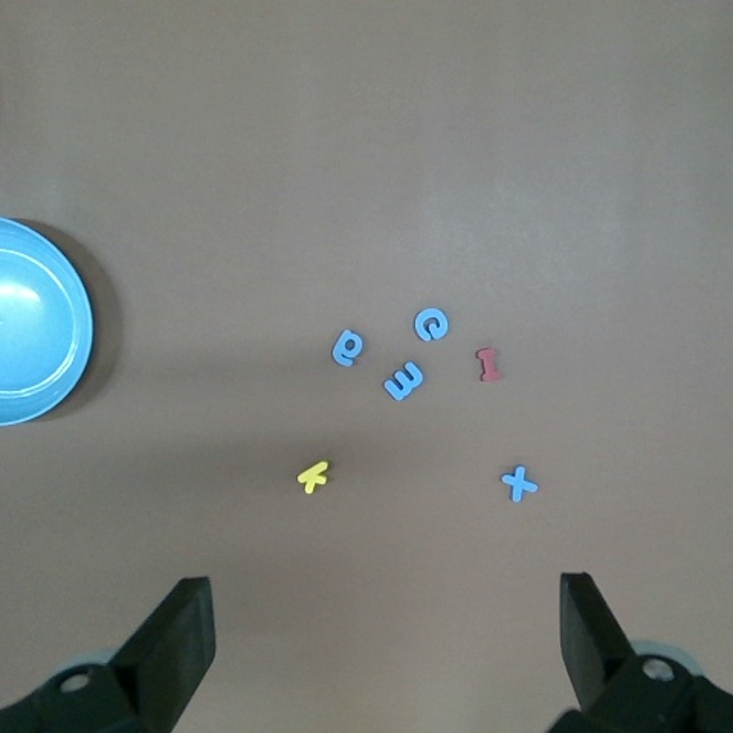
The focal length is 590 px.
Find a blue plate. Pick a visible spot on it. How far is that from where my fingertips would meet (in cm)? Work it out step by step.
Where the fingertips would meet: at (387, 584), depth ≈ 16.4 cm
Blue plate: at (14, 321), depth ≈ 56.4 cm
Ahead = object depth − fingertip depth = 56.4 − 16.4 = 40.0 cm
Right of the fingertips ≈ -38.6 cm
Down from the fingertips ≈ -10.6 cm
Total distance = √(ahead² + right² + down²) = √(40.0² + (-38.6)² + (-10.6)²) = 56.6 cm
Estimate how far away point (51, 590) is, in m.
0.61
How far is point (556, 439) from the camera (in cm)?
60.4
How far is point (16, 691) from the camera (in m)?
0.62
